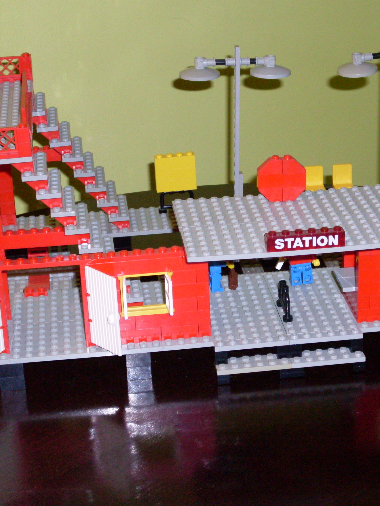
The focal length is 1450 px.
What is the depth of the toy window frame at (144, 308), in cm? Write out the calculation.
Edge pixels: (121, 295), (172, 295)
Real span ≈ 3.3 cm
Apparent span = 172 − 121 = 51 px
Depth = focal length × real span / apparent span = 1450 × 3.3 / 51 = 93.8 cm
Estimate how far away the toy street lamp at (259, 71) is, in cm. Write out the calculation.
Edge pixels: (183, 70), (242, 195)
Real span ≈ 10.9 cm
Apparent span = √((242 − 183)² + (195 − 70)²) = 138 px
Depth = focal length × real span / apparent span = 1450 × 10.9 / 138 = 114.5 cm
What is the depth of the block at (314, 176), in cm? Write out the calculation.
Edge pixels: (314, 165), (314, 190)
Real span ≈ 2.1 cm
Apparent span = 190 − 165 = 25 px
Depth = focal length × real span / apparent span = 1450 × 2.1 / 25 = 121.8 cm
